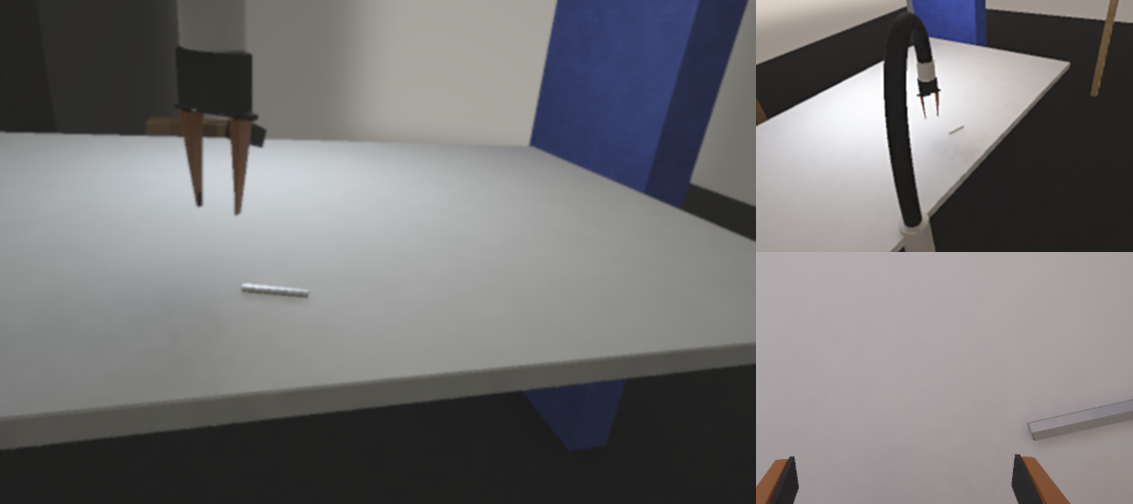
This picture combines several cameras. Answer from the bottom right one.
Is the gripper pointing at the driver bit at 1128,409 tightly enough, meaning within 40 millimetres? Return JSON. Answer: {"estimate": false}
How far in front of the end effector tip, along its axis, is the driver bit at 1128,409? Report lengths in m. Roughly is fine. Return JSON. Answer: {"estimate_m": 0.07}
